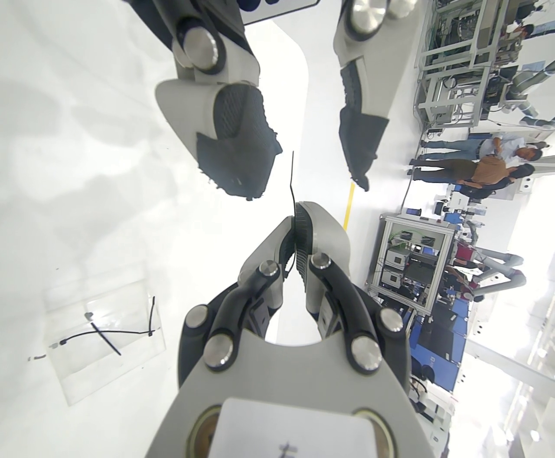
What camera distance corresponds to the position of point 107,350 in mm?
260

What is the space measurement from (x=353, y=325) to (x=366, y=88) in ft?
0.26

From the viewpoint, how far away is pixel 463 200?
536.8cm

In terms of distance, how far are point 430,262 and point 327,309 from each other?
3.55m

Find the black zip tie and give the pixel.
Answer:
[292,181]

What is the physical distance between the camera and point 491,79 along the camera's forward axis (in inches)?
109.87

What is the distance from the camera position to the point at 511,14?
2662mm

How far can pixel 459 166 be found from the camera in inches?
116.57

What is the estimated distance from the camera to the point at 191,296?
335mm

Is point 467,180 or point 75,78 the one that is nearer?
point 75,78

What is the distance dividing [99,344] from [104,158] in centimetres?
23.8

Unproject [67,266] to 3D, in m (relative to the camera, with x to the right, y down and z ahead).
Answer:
(-0.253, 0.058, 0.215)

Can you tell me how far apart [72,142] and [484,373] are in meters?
6.83

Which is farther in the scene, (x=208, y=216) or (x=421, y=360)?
(x=421, y=360)

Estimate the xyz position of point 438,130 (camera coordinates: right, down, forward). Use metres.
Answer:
(2.850, -1.655, 3.825)

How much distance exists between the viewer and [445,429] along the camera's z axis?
324.8 centimetres

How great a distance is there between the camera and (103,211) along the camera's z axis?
228 millimetres
